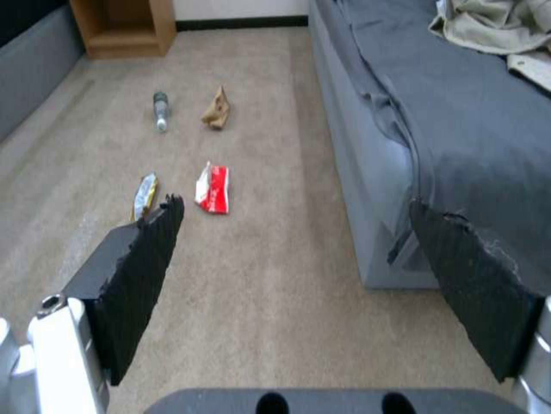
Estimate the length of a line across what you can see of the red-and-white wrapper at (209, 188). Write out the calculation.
Actual size: about 9.7 cm
Edge pixels: (196, 188), (228, 188)
Size in the image = 228 - 196 = 32 px
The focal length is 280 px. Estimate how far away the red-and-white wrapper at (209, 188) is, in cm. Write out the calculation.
Distance from the camera = focal length * actual size / size in the image = 280 * 9.7 / 32 = 84.9 cm
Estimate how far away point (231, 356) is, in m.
0.578
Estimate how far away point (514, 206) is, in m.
0.443
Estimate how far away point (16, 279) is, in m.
0.698
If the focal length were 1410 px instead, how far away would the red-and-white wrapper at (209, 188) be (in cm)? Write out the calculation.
Distance from the camera = focal length * actual size / size in the image = 1410 * 9.7 / 32 = 427.4 cm
